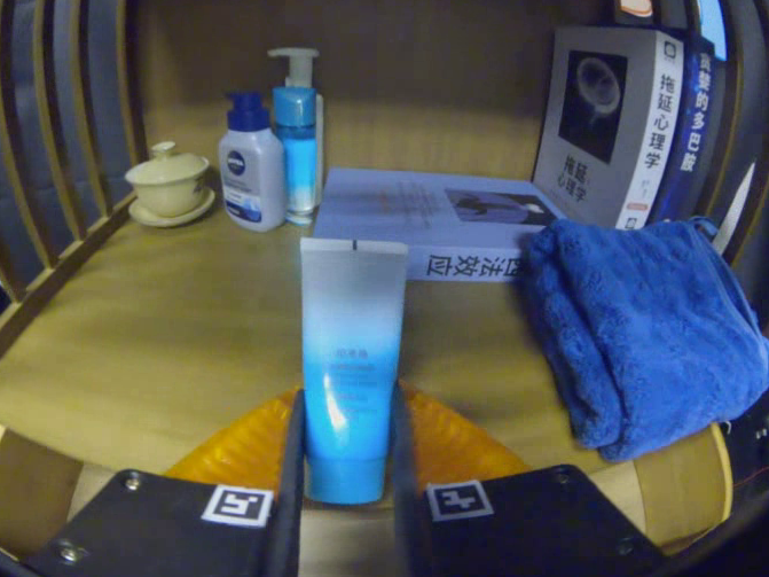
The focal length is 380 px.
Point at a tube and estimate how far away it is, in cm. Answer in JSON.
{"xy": [352, 361], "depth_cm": 12.4}
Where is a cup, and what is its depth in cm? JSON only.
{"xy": [169, 180], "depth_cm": 29.5}
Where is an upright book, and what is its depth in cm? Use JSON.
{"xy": [610, 126], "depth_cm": 23.8}
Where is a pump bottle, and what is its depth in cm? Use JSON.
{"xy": [298, 143], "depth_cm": 30.6}
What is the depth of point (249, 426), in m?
0.107
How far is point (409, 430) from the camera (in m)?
0.104
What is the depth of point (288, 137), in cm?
29.9
